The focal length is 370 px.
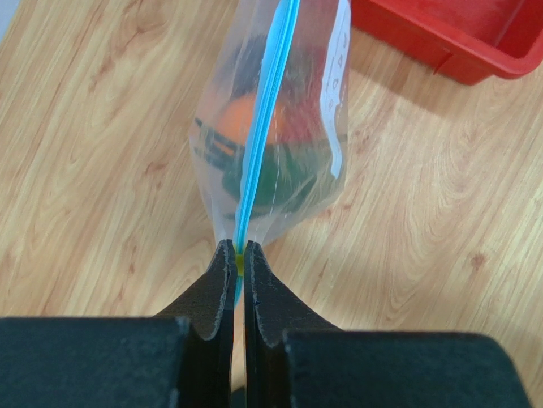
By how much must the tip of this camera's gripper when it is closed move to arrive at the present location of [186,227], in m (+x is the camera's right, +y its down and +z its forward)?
(-0.081, 0.005, 0.249)

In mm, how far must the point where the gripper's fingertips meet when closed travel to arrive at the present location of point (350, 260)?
264

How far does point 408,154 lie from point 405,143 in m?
0.013

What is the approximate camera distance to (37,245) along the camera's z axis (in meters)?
0.400

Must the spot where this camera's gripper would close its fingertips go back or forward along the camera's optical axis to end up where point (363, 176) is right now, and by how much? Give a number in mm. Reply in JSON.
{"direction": "forward", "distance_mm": 248}

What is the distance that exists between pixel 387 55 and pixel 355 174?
0.132 meters

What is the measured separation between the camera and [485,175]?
1.292 feet

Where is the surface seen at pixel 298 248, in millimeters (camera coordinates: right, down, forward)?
(28, 47, 394)

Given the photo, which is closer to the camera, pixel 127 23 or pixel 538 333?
pixel 538 333

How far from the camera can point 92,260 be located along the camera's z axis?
397mm

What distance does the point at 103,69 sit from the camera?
1.339 feet

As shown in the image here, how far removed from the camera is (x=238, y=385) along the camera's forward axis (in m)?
0.085

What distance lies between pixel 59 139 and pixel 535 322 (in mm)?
546

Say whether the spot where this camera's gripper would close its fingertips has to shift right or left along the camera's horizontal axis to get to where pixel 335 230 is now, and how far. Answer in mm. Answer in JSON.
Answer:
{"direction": "right", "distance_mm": 79}

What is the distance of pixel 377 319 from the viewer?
388 mm

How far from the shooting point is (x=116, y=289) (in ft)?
1.297

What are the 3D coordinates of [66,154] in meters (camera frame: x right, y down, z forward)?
(-0.236, -0.057, 0.404)

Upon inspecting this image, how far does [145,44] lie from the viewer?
0.409 meters

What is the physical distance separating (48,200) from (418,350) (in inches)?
17.99

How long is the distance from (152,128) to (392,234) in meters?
0.284

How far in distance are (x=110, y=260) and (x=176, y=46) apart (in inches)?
9.95

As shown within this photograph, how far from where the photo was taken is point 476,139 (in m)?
0.396

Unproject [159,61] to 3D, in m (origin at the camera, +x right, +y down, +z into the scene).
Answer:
(-0.127, -0.161, 0.407)
